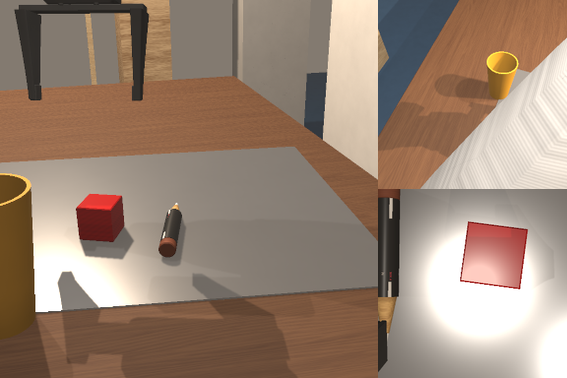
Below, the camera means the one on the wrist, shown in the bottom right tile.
How far does the cube at (494,255) lie from the point of view of this shot, in centimetres? No need to be exact. Digits only. 23
depth from camera for the marker at (386,250)
In centimetres, please. No need to be exact. Digits only. 26
Where along the depth axis is the surface at (434,234), counting from the camera, in centimetres? No need to be exact. Digits only. 27
Estimate depth: the surface at (468,336). In centimetres, please. No need to be exact. Digits only. 27
The surface at (474,228) nearer to the lens than the surface at (450,247)? yes
